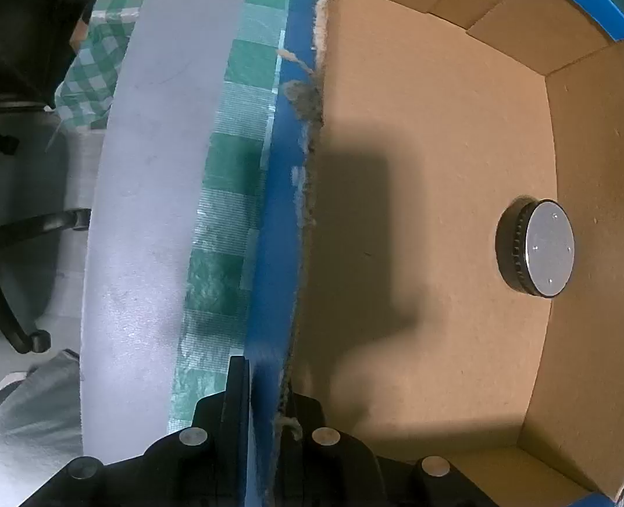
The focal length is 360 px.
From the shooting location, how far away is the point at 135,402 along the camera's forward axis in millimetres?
155

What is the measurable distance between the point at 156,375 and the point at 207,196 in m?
0.093

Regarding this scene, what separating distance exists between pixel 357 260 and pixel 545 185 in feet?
0.557

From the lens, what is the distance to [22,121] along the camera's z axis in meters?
0.761

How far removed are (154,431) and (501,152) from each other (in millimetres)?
272

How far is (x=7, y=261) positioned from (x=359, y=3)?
1.089m

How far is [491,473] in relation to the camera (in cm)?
18.2

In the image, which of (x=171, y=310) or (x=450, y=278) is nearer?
(x=171, y=310)

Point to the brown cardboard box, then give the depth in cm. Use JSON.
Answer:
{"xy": [430, 243], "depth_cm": 19.5}

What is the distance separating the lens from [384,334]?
188 mm

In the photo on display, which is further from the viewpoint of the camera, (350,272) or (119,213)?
(350,272)

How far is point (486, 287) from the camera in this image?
0.206 metres

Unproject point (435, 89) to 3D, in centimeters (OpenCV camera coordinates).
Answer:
(8.1, -10.2, 19.9)

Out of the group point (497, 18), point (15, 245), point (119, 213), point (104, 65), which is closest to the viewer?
point (119, 213)

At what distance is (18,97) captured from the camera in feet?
2.035

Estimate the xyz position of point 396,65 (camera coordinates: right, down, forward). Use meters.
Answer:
(0.055, -0.113, 0.193)

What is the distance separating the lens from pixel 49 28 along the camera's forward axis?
521 millimetres

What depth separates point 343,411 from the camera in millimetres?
182
